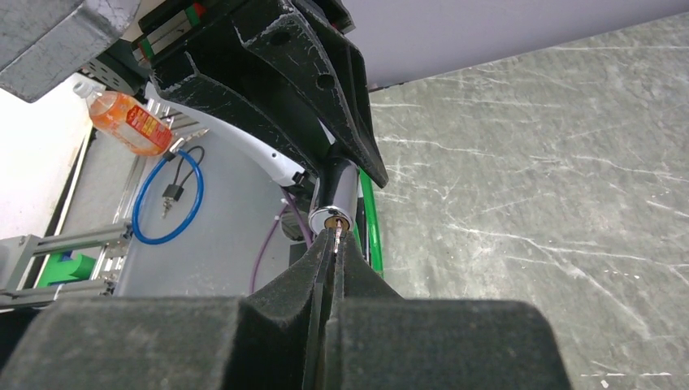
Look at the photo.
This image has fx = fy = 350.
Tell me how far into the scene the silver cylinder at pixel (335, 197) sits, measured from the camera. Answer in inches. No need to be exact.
6
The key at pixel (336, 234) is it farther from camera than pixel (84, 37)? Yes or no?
yes
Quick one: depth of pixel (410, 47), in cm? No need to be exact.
65
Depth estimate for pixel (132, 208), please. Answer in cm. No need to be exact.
76
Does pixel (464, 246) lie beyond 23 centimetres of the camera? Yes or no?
yes
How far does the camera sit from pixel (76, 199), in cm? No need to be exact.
232
